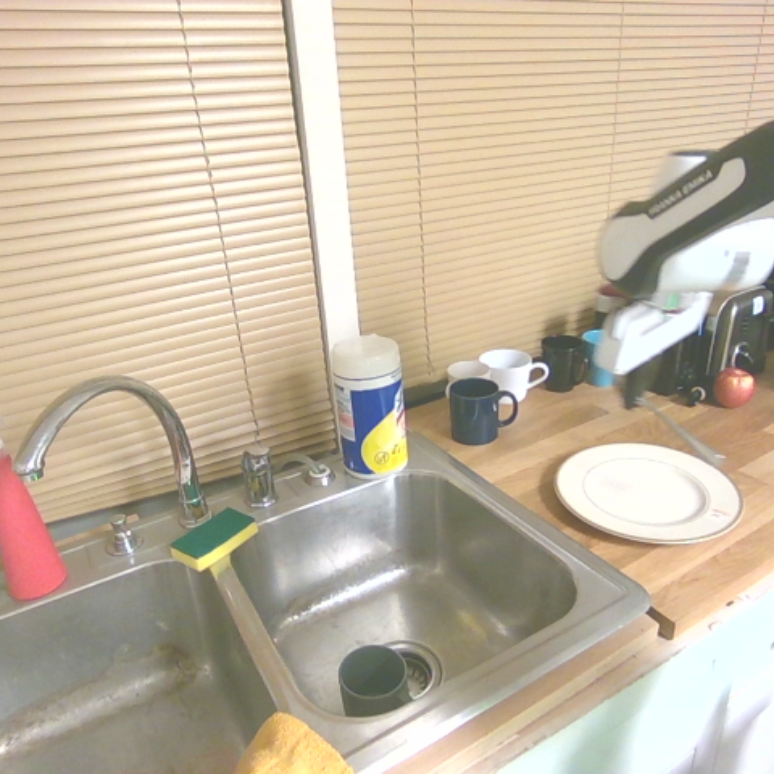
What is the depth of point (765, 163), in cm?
47.0
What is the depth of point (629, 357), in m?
0.785
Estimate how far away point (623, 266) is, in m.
0.627
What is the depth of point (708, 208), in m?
0.523
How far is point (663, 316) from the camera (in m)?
0.778
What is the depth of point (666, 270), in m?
0.615
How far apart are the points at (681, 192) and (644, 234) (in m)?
0.056
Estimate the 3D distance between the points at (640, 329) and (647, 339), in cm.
2.6
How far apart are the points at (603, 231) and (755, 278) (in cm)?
15.9
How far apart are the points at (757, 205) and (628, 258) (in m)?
0.141
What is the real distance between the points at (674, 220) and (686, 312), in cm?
31.7
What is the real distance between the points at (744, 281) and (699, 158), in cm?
13.9
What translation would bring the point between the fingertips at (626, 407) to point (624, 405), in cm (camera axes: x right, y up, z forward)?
-0.6, 0.3, -0.9
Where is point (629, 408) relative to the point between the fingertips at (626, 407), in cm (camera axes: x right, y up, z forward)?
-0.1, -0.2, -1.4
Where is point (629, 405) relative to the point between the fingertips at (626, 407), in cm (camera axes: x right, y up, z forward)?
-0.2, 0.3, -1.7
